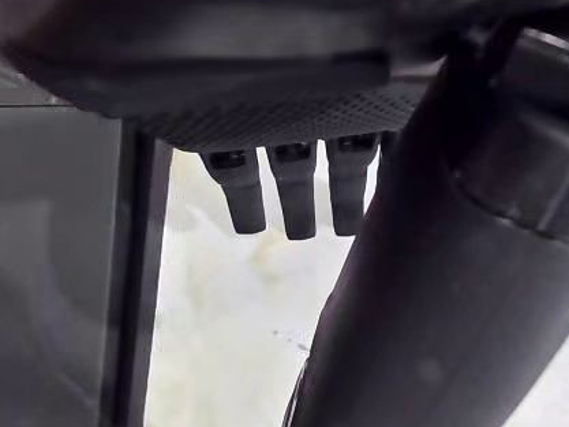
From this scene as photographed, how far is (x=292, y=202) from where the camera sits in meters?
0.16

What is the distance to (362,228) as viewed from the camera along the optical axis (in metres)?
0.06

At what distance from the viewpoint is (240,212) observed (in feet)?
0.54

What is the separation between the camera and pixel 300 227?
0.582 ft

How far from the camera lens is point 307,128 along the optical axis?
3.36 inches

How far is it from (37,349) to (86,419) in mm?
66

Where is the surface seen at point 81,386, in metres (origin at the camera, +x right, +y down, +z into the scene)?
(-0.143, 0.124, 0.301)

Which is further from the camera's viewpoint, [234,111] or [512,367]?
[234,111]

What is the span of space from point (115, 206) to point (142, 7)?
281 millimetres

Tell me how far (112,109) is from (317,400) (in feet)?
0.17

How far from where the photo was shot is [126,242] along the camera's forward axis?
302 millimetres

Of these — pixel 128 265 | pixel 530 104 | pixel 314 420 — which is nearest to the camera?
pixel 530 104

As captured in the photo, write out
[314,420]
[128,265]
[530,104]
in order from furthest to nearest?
1. [128,265]
2. [314,420]
3. [530,104]

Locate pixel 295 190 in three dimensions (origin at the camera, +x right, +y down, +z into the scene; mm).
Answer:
(4, -8, 156)

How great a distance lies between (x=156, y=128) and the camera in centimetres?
7.5

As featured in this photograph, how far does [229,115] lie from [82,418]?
30.5 cm

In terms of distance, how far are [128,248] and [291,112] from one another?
25.3 centimetres

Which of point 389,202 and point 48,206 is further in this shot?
point 48,206

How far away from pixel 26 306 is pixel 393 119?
13.41 inches

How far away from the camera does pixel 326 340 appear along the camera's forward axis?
2.42 inches

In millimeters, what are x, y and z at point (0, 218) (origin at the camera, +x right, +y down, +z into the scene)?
(-218, 7, 351)

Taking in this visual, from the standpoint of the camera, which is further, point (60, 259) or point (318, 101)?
point (60, 259)

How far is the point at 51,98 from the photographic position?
0.35 metres
